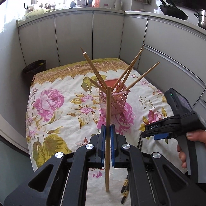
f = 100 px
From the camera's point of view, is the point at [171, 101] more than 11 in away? no
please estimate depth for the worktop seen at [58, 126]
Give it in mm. about 294 mm
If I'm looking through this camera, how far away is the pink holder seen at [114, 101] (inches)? about 11.3 in
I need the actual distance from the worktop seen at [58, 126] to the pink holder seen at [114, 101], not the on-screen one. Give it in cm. about 20.1 cm
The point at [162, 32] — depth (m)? about 0.550 m
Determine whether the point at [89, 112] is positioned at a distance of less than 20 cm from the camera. no
